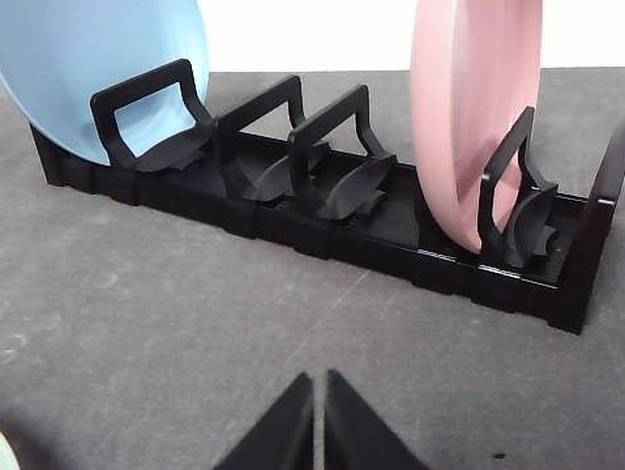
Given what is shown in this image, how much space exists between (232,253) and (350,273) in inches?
3.10

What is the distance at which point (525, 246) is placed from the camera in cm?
34.1

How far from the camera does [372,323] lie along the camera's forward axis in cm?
31.9

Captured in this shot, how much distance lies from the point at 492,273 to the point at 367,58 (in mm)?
445

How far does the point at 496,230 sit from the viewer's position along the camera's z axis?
1.050 feet

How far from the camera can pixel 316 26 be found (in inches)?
26.94

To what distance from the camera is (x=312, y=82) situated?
2.193ft

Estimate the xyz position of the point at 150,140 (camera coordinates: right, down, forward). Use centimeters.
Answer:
(-13.1, -7.6, 48.1)

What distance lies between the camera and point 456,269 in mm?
329

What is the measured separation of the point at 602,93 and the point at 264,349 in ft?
1.591

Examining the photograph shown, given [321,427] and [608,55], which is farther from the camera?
[608,55]

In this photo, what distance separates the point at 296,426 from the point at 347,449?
0.012m

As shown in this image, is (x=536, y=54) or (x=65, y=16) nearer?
(x=536, y=54)

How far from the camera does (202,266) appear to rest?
0.370 meters

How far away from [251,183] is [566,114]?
335 mm

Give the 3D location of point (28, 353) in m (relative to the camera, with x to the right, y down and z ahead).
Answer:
(-0.148, 0.062, 0.309)

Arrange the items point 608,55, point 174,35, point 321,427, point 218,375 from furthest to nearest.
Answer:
point 608,55, point 174,35, point 218,375, point 321,427

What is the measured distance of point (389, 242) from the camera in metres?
0.348

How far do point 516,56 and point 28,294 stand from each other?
1.132 feet

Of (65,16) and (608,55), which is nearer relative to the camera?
(65,16)

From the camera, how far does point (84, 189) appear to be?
1.511 feet

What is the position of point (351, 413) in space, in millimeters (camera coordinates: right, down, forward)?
(7, 32, 104)

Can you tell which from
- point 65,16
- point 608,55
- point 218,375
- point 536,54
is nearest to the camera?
point 218,375
